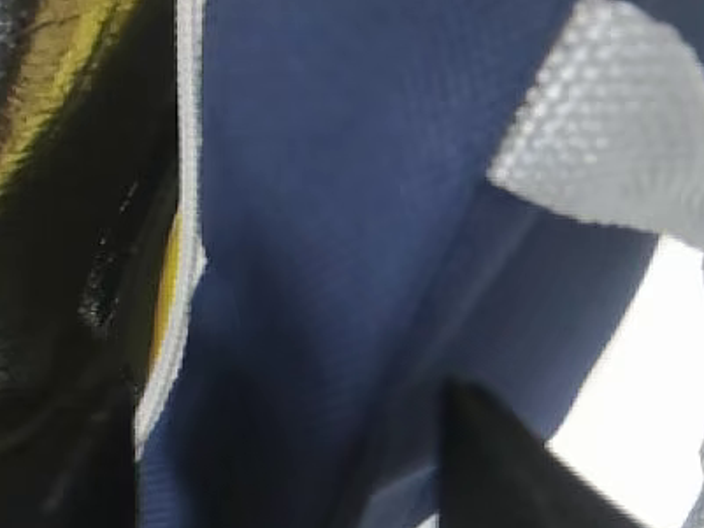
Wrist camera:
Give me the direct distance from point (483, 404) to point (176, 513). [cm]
4.5cm
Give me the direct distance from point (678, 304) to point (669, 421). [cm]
3.9cm
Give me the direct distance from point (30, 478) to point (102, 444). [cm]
1.1cm
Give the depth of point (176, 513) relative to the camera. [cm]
11.8cm
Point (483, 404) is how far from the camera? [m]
0.111m
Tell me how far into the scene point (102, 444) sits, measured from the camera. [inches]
3.9in
